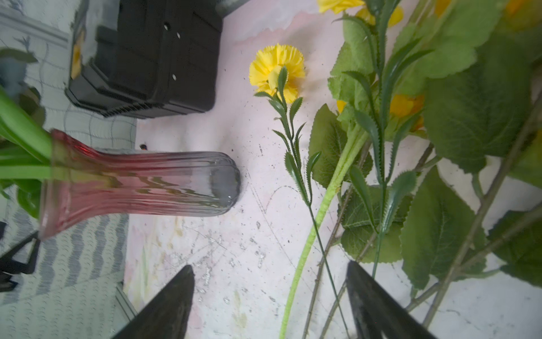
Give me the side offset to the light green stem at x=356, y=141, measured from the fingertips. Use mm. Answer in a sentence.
The side offset from the fingertips to the light green stem at x=356, y=141 works out to 69mm right.

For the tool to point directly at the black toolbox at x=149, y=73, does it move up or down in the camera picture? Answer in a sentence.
In the wrist camera frame, the gripper points at the black toolbox by going up.

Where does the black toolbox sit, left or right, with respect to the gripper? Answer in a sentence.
Relative to my fingers, the black toolbox is on my left.

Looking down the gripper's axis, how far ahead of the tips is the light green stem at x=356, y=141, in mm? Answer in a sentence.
The forward distance from the fingertips along the approach axis to the light green stem at x=356, y=141 is 80mm.

